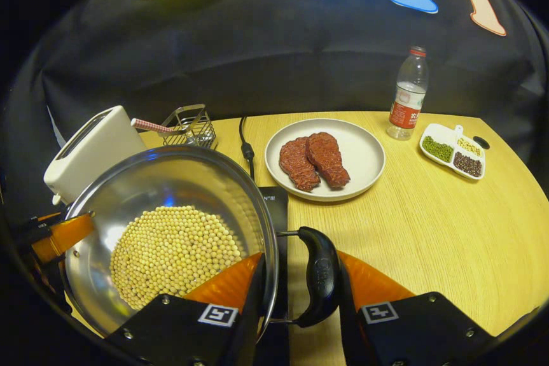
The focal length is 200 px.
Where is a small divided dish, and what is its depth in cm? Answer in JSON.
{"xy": [444, 136], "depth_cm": 38.0}
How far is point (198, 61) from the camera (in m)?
0.378
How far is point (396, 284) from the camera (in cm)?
8.3
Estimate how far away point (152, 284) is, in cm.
14.5
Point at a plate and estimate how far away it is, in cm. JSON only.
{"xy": [360, 147], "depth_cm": 37.8}
